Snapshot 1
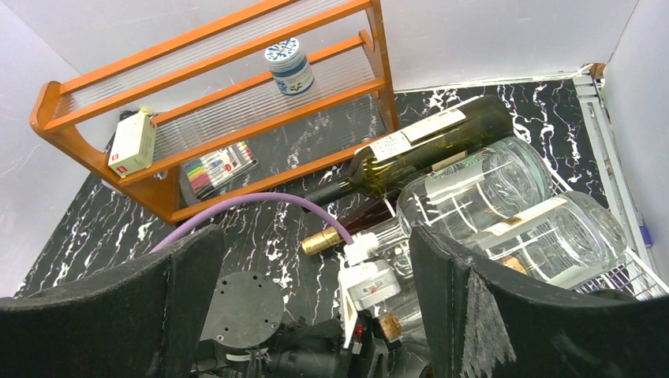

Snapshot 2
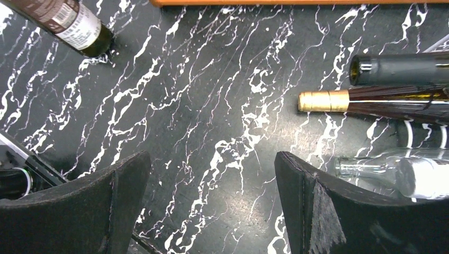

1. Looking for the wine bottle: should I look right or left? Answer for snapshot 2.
left
